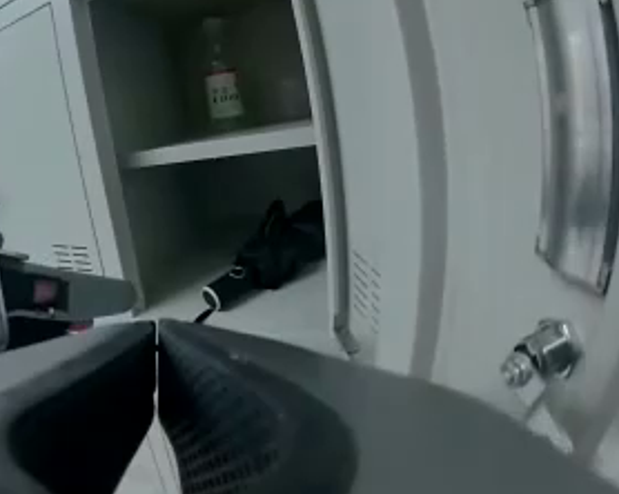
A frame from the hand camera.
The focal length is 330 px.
Input: Roughly how much farther back than the point at (415, 34) is the point at (208, 239)? Report lengths in inches.
Output: 19.3 in.
Input: How long would a straight line from the point at (346, 230) to the point at (208, 239) be? Report lengths in inches.
Output: 15.1 in.
Input: Of the two, the point at (439, 85) and the point at (239, 163), which one is farther back?
Output: The point at (239, 163).
